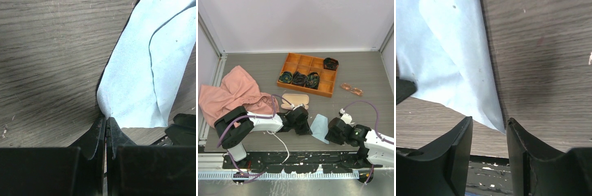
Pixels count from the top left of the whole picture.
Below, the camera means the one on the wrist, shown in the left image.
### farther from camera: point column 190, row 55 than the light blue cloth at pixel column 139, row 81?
Yes

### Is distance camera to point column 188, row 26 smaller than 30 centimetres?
Yes

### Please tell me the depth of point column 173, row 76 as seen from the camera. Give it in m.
0.173 metres

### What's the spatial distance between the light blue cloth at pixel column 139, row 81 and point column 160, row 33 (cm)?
4.2 centimetres

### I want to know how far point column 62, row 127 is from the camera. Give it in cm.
13.0 centimetres

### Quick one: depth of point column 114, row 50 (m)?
0.119 metres

